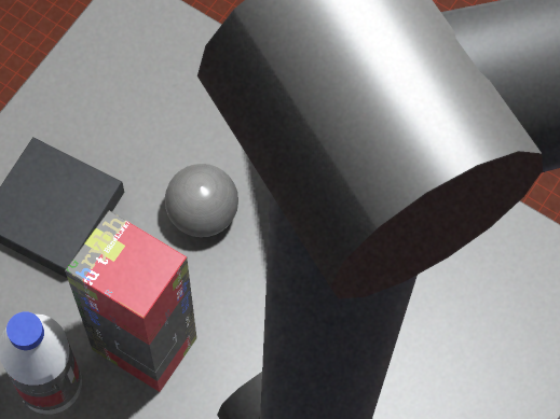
Operator: How far back from the lens is the box @ (x=49, y=206) (feet)? Tell me briefly.
Robot: Close to 4.7 feet.
Operator: Farther one, the spot at (x=69, y=355) or the spot at (x=467, y=37)? Answer in a sentence.
Robot: That's the spot at (x=69, y=355).
Operator: which is deeper the bottle @ (x=40, y=362) or the spot at (x=359, y=103)
Answer in a sentence.
Robot: The bottle @ (x=40, y=362) is further.
Operator: Which is the closer of the two, the spot at (x=298, y=383) or the ball @ (x=201, y=200)? Tell me briefly.
Robot: Looks like the spot at (x=298, y=383).
